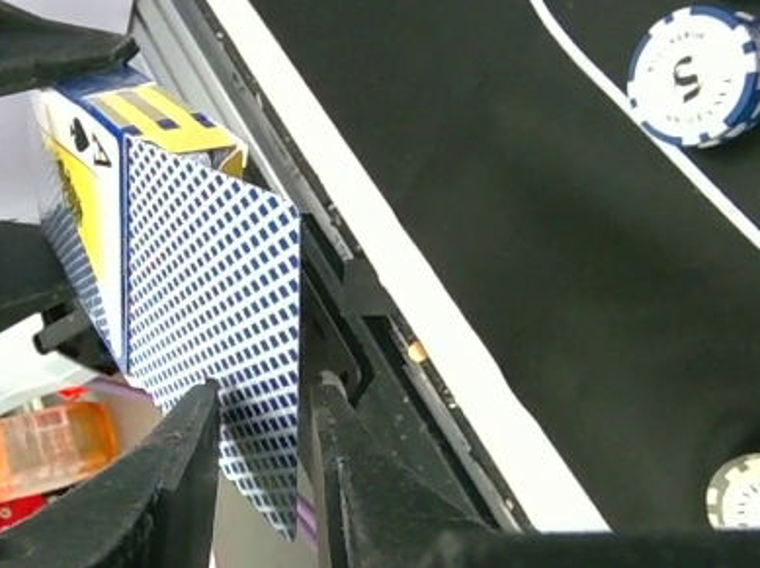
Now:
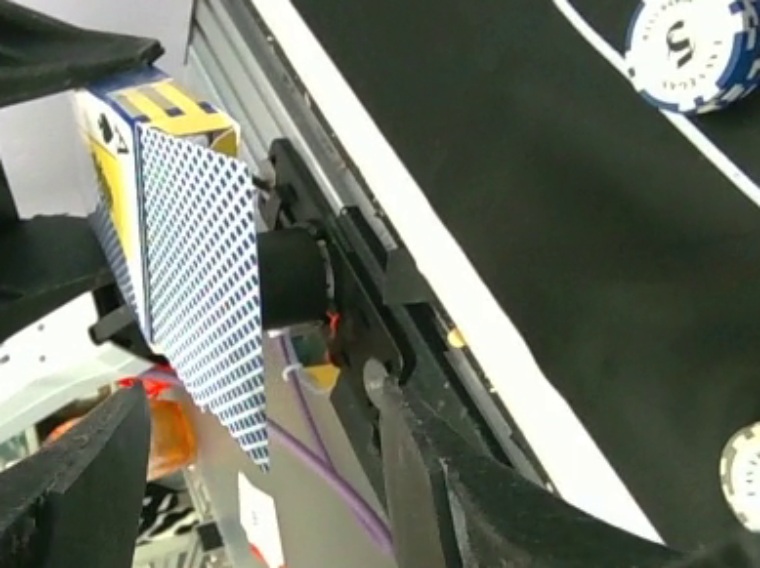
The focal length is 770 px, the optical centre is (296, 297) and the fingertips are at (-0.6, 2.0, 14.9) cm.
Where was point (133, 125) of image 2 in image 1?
[120, 137]
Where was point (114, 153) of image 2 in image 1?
[89, 163]
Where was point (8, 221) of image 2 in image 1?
out of view
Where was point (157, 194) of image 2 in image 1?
[146, 213]
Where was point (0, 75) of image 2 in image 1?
out of view
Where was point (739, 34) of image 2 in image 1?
[751, 74]
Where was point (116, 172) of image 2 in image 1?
[90, 185]
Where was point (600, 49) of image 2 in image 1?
[592, 76]
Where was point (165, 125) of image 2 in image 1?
[159, 140]
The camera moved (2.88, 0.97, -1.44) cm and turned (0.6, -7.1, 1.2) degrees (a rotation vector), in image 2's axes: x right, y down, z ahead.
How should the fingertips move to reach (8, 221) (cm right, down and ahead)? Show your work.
In image 1: out of view, so can't triangulate
Depth ~ 29.2 cm
Right of the camera = (x - centre x) * depth / focal length = (8 - 296) * 29.2 / 770 = -10.9 cm
Down from the camera = (y - centre y) * depth / focal length = (221 - 297) * 29.2 / 770 = -2.9 cm
From the fingertips = (right, down, depth) - fingertips = (-10.9, -2.9, 29.2) - (-0.6, 2.0, 14.9) = (-10.3, -4.9, 14.3) cm
Between the fingers? no
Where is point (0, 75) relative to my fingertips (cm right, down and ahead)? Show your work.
In image 1: out of view, so can't triangulate
Depth ~ 21.8 cm
Right of the camera = (x - centre x) * depth / focal length = (0 - 296) * 21.8 / 770 = -8.4 cm
Down from the camera = (y - centre y) * depth / focal length = (75 - 297) * 21.8 / 770 = -6.3 cm
From the fingertips = (right, down, depth) - fingertips = (-8.4, -6.3, 21.8) - (-0.6, 2.0, 14.9) = (-7.8, -8.3, 6.9) cm
Between the fingers? no
